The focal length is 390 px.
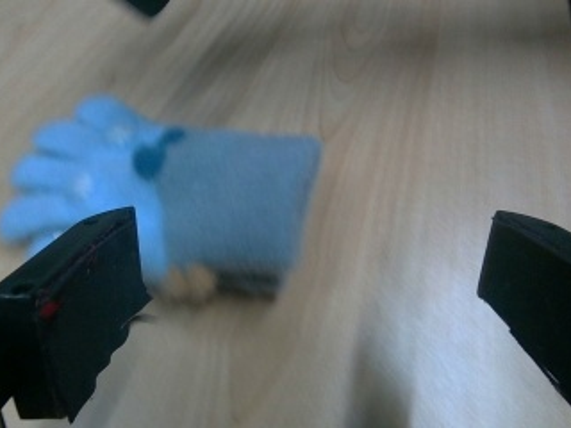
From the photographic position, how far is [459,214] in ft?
0.546

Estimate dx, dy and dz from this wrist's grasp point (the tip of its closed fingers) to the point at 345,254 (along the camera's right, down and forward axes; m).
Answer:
(0.017, 0.009, 0.043)

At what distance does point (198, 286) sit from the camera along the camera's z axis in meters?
0.139

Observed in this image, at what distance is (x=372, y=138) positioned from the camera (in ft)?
0.632

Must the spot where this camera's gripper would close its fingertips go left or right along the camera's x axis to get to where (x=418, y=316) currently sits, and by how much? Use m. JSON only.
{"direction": "right", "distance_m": 0.042}

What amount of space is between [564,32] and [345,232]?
0.671 ft

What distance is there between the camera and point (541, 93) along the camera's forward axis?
0.209m

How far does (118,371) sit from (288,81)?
0.547ft

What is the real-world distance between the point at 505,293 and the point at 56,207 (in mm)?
153

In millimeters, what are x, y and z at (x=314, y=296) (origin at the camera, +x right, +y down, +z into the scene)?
(11, 31, 147)

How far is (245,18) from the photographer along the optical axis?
25.5cm

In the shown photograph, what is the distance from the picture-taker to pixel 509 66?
0.731ft

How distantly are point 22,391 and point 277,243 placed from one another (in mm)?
79

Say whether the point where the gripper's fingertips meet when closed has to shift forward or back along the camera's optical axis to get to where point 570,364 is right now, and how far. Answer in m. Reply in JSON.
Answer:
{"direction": "back", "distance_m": 0.043}

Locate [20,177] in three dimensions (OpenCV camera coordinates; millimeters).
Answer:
(-113, -16, 162)

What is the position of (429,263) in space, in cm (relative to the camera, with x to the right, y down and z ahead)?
(5.7, 1.9, 15.4)

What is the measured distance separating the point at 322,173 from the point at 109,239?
0.115 metres

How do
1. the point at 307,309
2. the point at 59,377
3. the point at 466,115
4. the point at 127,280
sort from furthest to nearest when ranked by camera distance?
the point at 466,115
the point at 307,309
the point at 127,280
the point at 59,377

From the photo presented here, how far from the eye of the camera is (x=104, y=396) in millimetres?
127

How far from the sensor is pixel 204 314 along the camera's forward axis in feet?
0.470

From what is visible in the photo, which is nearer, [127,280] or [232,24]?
[127,280]

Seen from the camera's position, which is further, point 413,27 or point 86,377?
point 413,27

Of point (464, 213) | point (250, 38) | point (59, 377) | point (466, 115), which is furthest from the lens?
point (250, 38)

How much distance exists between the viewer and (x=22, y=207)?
153 millimetres

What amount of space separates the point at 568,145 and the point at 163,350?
20.4 cm

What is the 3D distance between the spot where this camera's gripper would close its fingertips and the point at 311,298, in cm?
4.1

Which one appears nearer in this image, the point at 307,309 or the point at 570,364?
the point at 570,364
